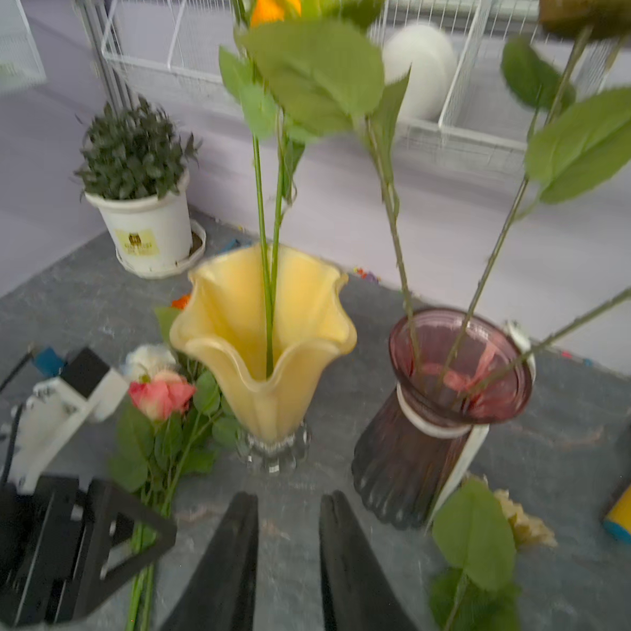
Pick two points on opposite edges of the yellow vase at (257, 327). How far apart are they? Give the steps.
Physical span ≈ 12.3 cm
Opposite edges: (193, 285), (322, 371)
Apparent span = √((322 − 193)² + (371 − 285)²) = 155 px
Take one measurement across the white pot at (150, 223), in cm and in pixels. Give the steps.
Physical span ≈ 13.9 cm
Opposite edges: (139, 199), (156, 277)
Apparent span = √((156 − 139)² + (277 − 199)²) = 80 px
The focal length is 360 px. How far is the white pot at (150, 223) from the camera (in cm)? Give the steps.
Distance from the camera = focal length × physical span / apparent span = 360 × 13.9 / 80 = 62.5 cm
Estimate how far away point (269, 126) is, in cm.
28.0
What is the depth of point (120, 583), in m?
0.211
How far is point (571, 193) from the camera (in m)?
0.259
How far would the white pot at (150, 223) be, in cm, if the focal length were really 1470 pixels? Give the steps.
Distance from the camera = focal length × physical span / apparent span = 1470 × 13.9 / 80 = 255.4 cm
